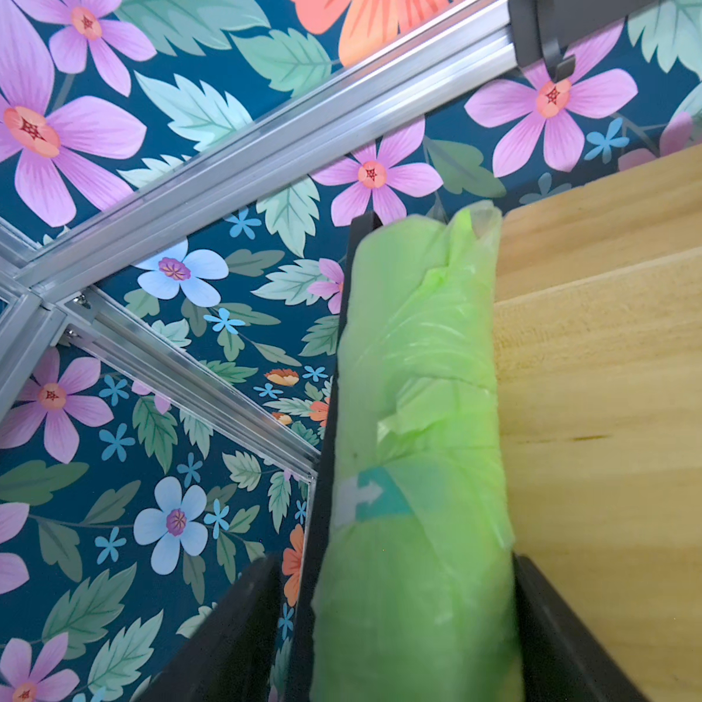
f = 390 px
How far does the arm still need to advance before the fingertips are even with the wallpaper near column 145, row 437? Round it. 26 centimeters
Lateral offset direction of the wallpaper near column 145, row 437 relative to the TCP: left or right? left
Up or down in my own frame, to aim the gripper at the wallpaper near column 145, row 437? down
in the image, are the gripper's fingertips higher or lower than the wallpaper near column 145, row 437 lower
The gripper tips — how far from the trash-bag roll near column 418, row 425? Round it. 4 centimeters
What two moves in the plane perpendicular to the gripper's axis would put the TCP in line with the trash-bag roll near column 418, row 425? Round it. 1 centimeter to the right / 3 centimeters up
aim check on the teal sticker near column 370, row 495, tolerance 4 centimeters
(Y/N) Y
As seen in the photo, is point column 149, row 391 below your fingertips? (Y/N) N
